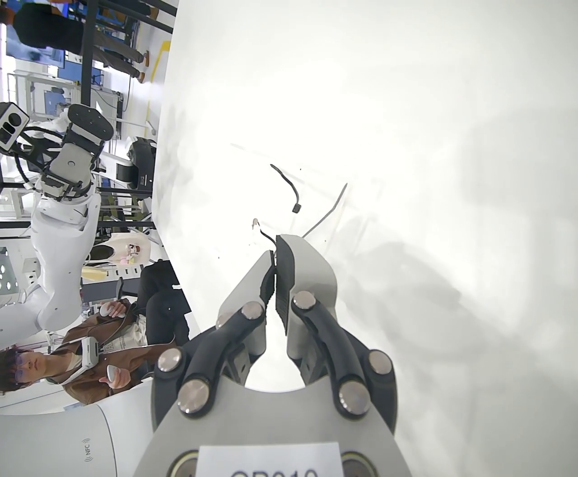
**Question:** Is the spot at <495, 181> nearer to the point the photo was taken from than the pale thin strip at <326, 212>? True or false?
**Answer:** True.

